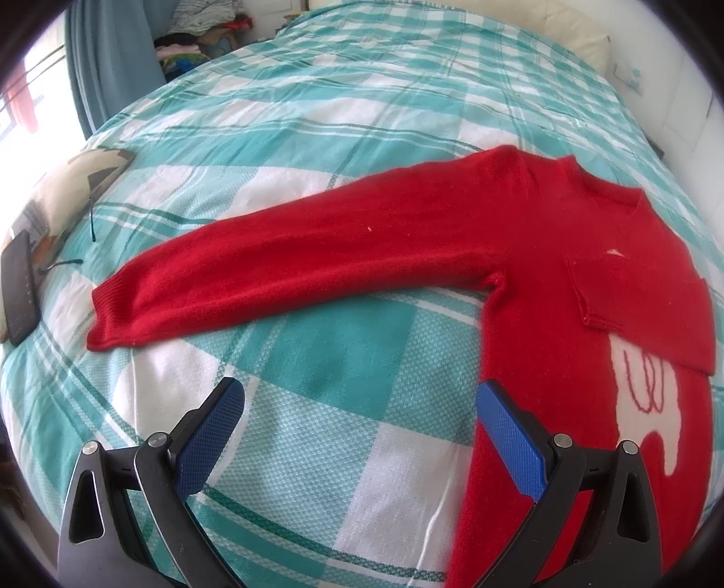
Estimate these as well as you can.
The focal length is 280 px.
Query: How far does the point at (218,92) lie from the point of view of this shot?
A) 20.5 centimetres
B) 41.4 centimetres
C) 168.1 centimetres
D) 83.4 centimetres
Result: B
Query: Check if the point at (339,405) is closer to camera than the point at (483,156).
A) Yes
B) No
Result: A
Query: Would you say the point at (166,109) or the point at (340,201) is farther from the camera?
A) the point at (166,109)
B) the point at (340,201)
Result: A
